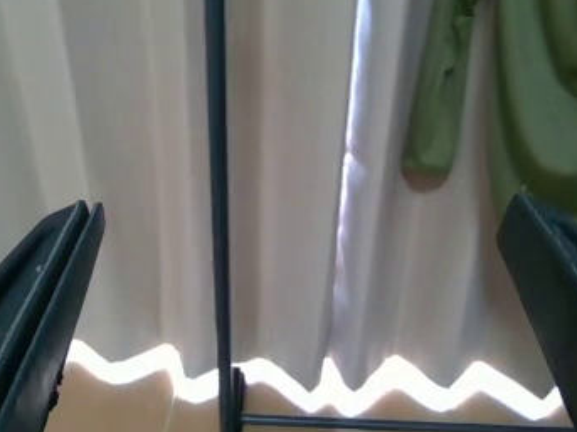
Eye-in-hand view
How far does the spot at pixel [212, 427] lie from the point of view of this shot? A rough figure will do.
1.01 metres
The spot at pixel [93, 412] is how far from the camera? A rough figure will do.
1.02 metres
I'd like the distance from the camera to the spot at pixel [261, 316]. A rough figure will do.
0.99 metres
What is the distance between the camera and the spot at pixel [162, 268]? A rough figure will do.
0.95 metres
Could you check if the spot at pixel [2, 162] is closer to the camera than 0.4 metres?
nope
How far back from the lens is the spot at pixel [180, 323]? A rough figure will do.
1.01 metres
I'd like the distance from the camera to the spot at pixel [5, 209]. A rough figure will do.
0.90 metres
